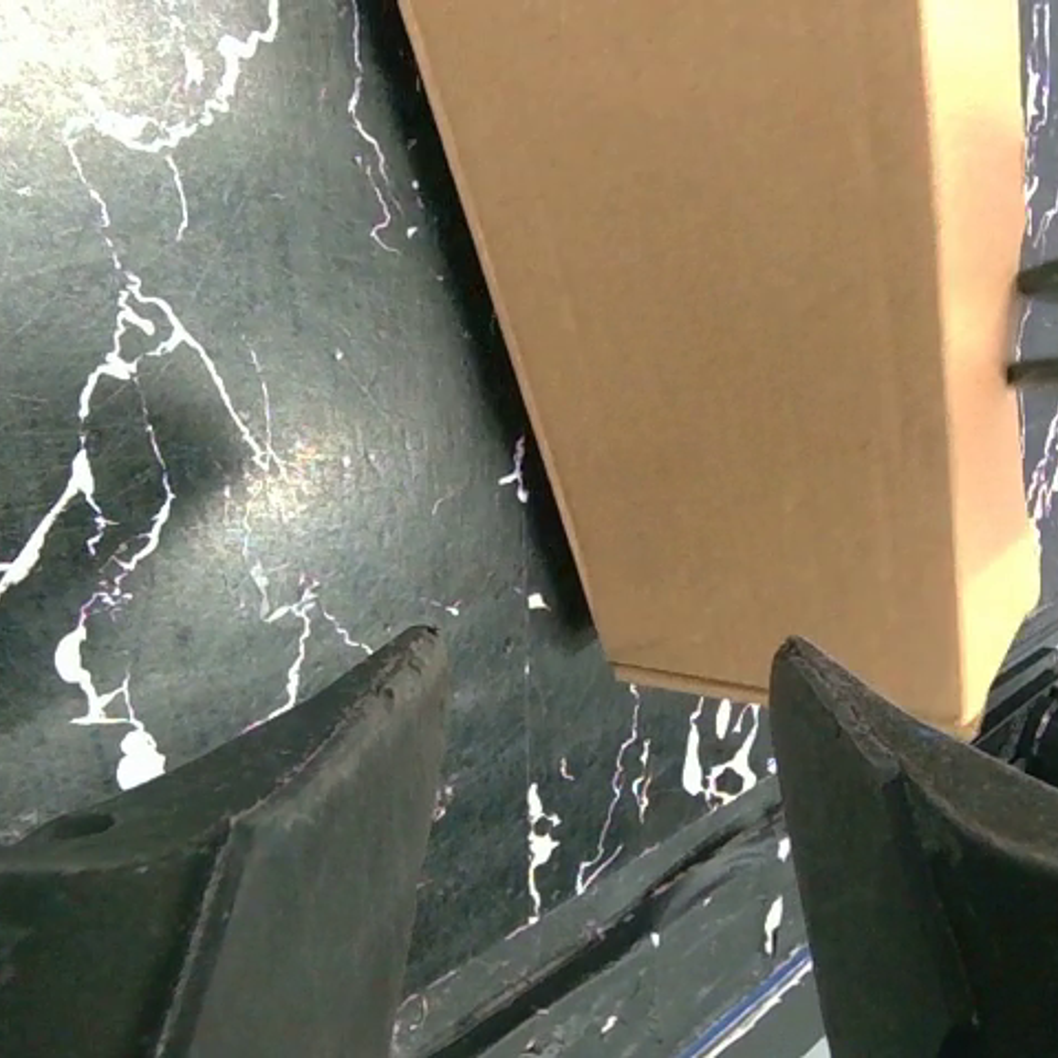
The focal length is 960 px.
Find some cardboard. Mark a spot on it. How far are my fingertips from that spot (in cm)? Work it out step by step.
Where the fingertips would meet: at (604, 651), depth ≈ 14.9 cm
Cardboard: at (737, 159), depth ≈ 16.3 cm
Ahead = object depth - fingertip depth = 16.3 - 14.9 = 1.4 cm
Right of the fingertips ≈ 2.2 cm
Down from the fingertips ≈ -8.2 cm
Straight-line distance = √(ahead² + right² + down²) = √(1.4² + 2.2² + (-8.2)²) = 8.6 cm
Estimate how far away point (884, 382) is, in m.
0.17
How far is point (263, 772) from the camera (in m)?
0.09
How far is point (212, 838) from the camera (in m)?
0.07
